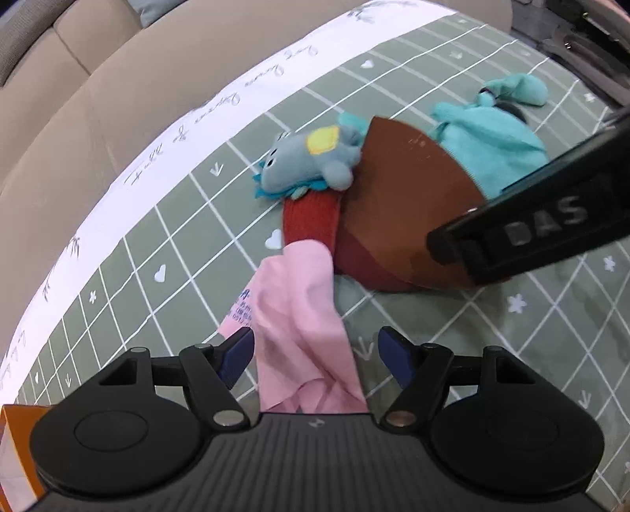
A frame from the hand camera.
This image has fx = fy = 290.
The camera sees the point at 132,289 at a depth of 23 centimeters.
Out of the point at 394,177 and the point at 287,117, the one further from the camera is the point at 287,117.
Looking at the point at 343,140 and the point at 142,368, what sits nearer the lens is the point at 142,368.
The camera is separated from the point at 453,68 by 23 centimeters.
A straight line from the point at 150,288 to the point at 142,368 would be 18 centimeters long.
Going straight from the point at 343,140 to the point at 132,289 covers 22 centimeters.
The camera sees the point at 150,288 at a depth of 22 centimeters.
Going straight from the point at 394,177 to the point at 287,117 covers 14 centimeters.
